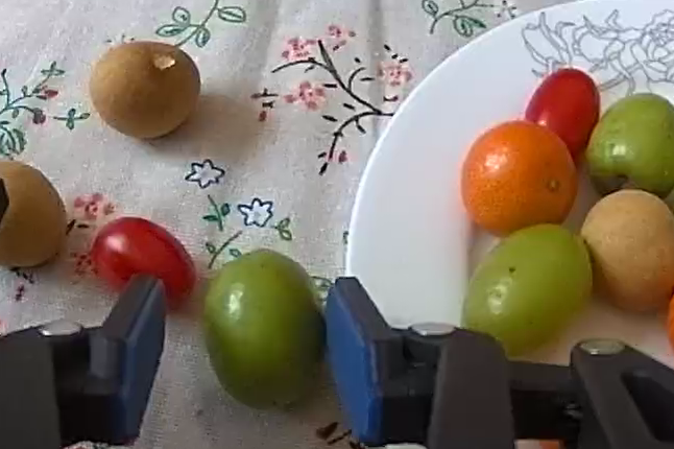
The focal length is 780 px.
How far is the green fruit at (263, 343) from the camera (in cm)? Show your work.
Real size ≈ 3.5 cm
Endpoints: (263, 250), (263, 407)
Apparent size = 407 - 250 = 157 px
Distance from the camera = focal length * real size / apparent size = 780 * 3.5 / 157 = 17.4 cm
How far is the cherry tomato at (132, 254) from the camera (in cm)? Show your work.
Real size ≈ 2.7 cm
Endpoints: (94, 239), (196, 279)
Apparent size = sqrt((196 - 94)^2 + (279 - 239)^2) = 110 px
Distance from the camera = focal length * real size / apparent size = 780 * 2.7 / 110 = 19.1 cm
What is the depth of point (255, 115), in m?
0.229
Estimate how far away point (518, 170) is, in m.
0.177
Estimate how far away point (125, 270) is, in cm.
18.1
